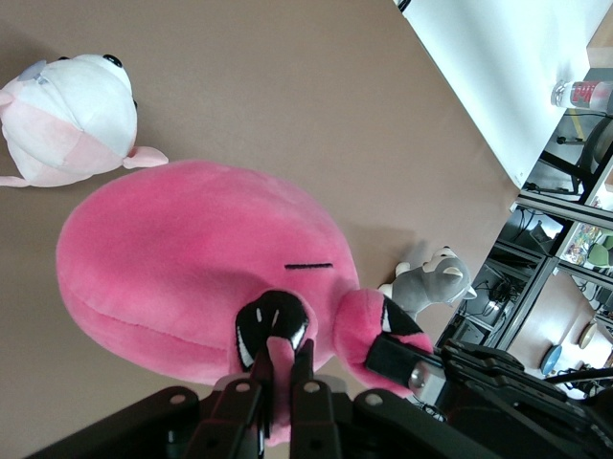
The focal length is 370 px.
Depth of the toy at column 192, row 258 from the viewer (cm)? A rough figure will do. Tell me briefly.
Depth: 19 cm.
How much distance separates the camera from the point at column 283, row 125 (cm)? A rough figure will do. Tell me briefly.
About 59 cm from the camera.
what depth is the point at column 300, row 214 at
(Unit: cm) A rough figure will do. Tell me briefly.
I'd say 21 cm.
The point at column 84, row 40 — depth (cm)? A rough figure will do. Tell me briefly.
The camera is 41 cm from the point at column 84, row 40.
The point at column 78, row 382 — depth (cm)? A rough figure will do. Tell me briefly.
Around 53 cm.
whats closer to the camera the point at column 428, row 363 or the point at column 455, row 92
Tell me briefly.
Should be the point at column 428, row 363.
Say the depth of the point at column 114, row 438. (Unit: cm) A rough figure will do. Tell me briefly.
9 cm, roughly.
